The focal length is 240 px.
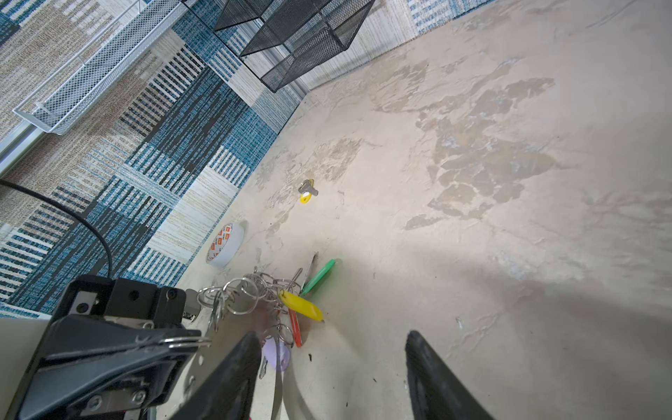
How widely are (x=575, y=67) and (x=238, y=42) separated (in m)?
0.75

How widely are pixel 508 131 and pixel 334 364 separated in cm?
24.1

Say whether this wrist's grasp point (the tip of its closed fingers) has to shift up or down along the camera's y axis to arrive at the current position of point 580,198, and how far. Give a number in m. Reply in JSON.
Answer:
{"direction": "up", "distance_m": 0.056}

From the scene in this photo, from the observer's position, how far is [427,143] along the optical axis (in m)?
0.27

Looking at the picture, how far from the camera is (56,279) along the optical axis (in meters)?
0.54

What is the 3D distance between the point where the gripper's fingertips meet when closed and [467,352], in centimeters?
10.4

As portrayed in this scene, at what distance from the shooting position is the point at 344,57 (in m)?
0.59

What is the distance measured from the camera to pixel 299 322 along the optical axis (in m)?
0.25

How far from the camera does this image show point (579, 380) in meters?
0.11

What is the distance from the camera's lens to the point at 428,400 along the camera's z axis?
0.240 feet

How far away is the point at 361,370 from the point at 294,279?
134 mm

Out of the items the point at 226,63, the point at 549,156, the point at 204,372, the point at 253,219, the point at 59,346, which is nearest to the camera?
the point at 59,346

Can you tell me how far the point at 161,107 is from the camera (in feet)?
1.98

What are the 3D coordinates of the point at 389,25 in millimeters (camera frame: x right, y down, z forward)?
(113, -336, 467)

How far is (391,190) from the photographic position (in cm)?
26.2

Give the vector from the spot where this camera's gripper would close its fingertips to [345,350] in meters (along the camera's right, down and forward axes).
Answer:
(0.013, 0.063, 0.105)

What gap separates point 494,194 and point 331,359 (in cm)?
18.5

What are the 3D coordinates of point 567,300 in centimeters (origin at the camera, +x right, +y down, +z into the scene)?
(12.9, 4.8, 12.9)

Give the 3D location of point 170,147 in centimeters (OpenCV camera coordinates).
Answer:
(-42.8, -14.7, 62.5)

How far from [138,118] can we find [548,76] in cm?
77.0

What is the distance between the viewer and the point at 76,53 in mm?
508

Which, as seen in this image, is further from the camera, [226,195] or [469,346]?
[226,195]

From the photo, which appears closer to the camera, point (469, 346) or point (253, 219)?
point (469, 346)

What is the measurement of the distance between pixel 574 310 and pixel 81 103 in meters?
0.78

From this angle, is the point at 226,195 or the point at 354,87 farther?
the point at 226,195

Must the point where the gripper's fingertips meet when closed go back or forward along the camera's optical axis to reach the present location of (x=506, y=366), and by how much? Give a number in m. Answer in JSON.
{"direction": "forward", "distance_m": 0.037}

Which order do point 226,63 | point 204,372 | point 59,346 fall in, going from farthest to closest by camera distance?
point 226,63 → point 204,372 → point 59,346
